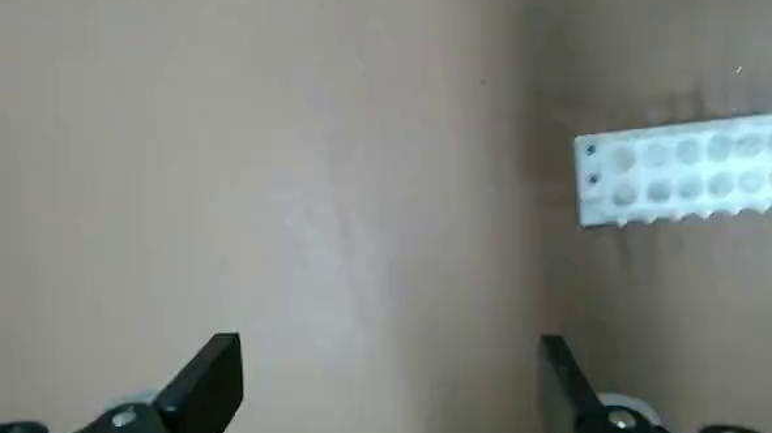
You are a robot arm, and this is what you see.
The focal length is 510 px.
Given the gripper's current pointing direction, how far ahead of the fingertips is the white perforated rack at <759, 163>? A rough figure will do.
approx. 32 cm

How far should the hand move laterally to line up with the white perforated rack at <759, 163>? A rough figure will do.
right by 31 cm

